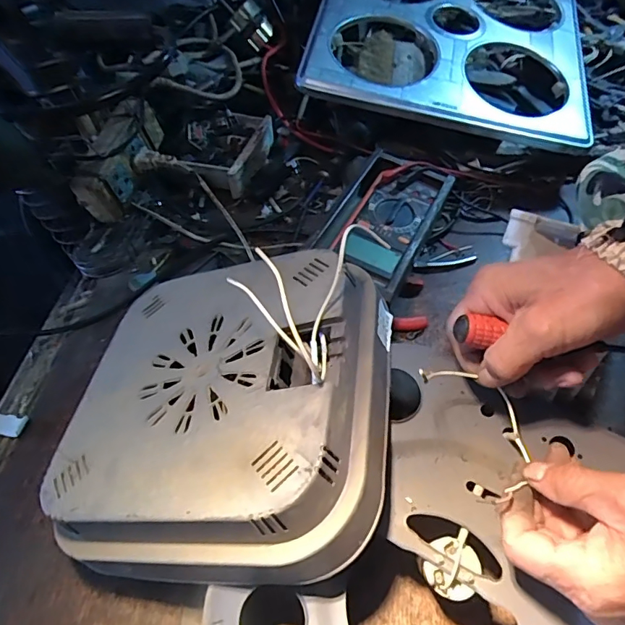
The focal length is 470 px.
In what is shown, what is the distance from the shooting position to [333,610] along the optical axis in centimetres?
29.8

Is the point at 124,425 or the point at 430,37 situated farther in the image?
the point at 430,37

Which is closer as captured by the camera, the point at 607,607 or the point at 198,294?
the point at 607,607

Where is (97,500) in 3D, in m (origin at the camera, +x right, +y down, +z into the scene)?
(-0.142, 0.124, 0.312)

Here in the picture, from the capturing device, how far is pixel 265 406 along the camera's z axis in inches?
12.24

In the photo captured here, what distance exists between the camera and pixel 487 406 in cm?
34.7

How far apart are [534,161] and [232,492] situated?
548 millimetres

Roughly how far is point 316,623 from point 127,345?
0.862 ft

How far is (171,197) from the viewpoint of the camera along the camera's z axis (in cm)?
62.8

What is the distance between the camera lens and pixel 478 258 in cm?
54.0

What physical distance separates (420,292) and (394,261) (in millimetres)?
57

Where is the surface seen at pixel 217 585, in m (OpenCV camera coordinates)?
(-0.062, 0.177, 0.305)

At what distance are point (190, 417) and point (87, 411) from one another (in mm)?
106

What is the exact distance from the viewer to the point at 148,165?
1.631ft

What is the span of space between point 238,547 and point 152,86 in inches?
21.14

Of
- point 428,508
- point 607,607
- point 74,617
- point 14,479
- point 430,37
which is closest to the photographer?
point 607,607

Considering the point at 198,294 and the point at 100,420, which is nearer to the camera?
the point at 100,420

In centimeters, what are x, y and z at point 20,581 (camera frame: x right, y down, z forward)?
(-23.2, 21.4, 37.5)

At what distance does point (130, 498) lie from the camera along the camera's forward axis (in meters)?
0.302

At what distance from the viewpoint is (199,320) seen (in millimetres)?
401

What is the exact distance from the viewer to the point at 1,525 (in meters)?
0.403

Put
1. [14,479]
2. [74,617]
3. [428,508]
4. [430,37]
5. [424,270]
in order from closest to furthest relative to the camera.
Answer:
1. [428,508]
2. [74,617]
3. [14,479]
4. [424,270]
5. [430,37]

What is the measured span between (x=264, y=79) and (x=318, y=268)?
427 mm
